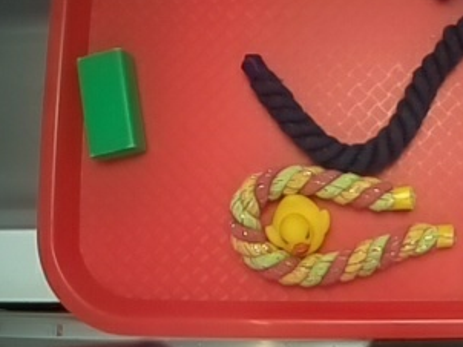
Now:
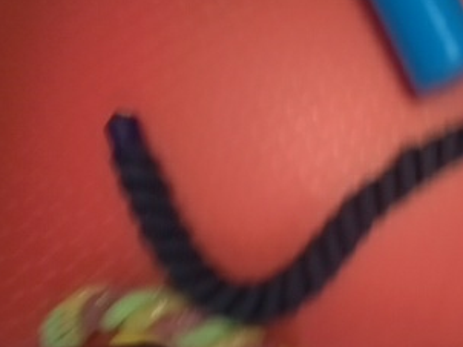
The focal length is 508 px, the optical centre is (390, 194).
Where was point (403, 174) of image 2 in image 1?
[451, 47]
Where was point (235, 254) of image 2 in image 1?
[348, 131]
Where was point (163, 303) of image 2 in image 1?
[308, 169]
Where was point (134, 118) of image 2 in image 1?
[258, 56]
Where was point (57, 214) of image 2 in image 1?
[221, 133]
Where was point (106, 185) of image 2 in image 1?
[250, 106]
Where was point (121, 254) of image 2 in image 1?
[271, 149]
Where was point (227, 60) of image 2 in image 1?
[311, 6]
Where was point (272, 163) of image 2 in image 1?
[358, 65]
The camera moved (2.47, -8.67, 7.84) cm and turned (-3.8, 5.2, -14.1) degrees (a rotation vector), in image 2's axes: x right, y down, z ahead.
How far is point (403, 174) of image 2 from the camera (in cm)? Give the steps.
In image 1: (451, 47)
Lens distortion: small
Corrected for the turn = (451, 47) rotated by (3.8, -5.2, 14.1) degrees = (444, 26)
Parallax in y = 26 - 174 = -148 px
Pixels from centre = 26 - 194 = -168 px
Depth = (focal length * move down - pixels from centre * move ahead) / parallax = (508 * (-8.67) - (-168) * 7.84) / (-148) = (-4404.36 - (-1317.12)) / (-148) = -3087.24 / (-148) = 20.9 cm
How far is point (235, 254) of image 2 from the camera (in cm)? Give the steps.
In image 1: (348, 131)
Lens distortion: small
Corrected for the turn = (348, 131) rotated by (3.8, -5.2, 14.1) degrees = (322, 82)
Parallax in y = 82 - 254 = -172 px
Pixels from centre = 82 - 194 = -112 px
Depth = (focal length * move down - pixels from centre * move ahead) / parallax = (508 * (-8.67) - (-112) * 7.84) / (-172) = (-4404.36 - (-878.08)) / (-172) = -3526.28 / (-172) = 20.5 cm
